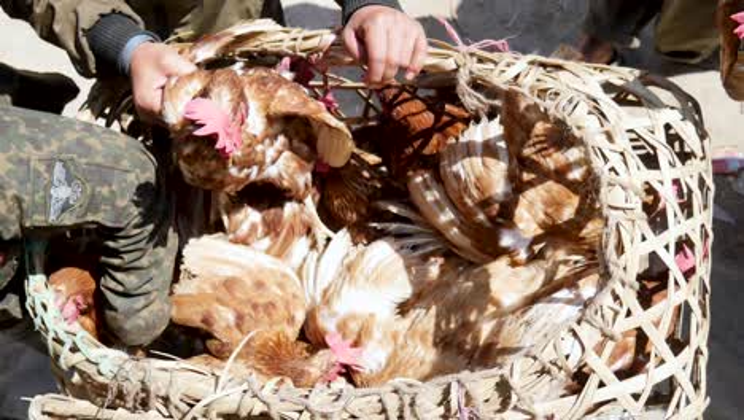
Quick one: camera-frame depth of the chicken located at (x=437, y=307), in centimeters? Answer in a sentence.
The depth of the chicken located at (x=437, y=307) is 150.1 centimeters.
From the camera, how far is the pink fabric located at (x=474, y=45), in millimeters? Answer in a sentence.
In this image, the depth of the pink fabric located at (x=474, y=45) is roughly 1521 millimeters.
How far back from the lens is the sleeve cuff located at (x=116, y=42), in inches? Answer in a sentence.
The camera is separated from the sleeve cuff located at (x=116, y=42) by 59.2 inches.
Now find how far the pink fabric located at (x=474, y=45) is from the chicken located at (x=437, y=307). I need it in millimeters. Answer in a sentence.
Measured point to point, the chicken located at (x=437, y=307) and the pink fabric located at (x=474, y=45) are 295 millimeters apart.
